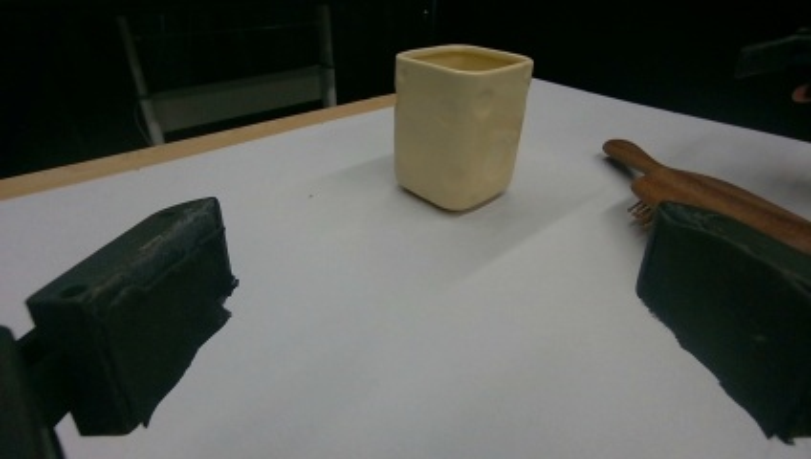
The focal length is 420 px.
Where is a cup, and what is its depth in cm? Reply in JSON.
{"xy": [460, 81], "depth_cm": 26.7}
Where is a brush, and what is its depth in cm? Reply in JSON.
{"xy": [666, 184], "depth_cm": 29.7}
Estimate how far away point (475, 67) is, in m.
0.338
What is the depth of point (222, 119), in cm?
165.4
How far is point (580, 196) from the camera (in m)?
0.361
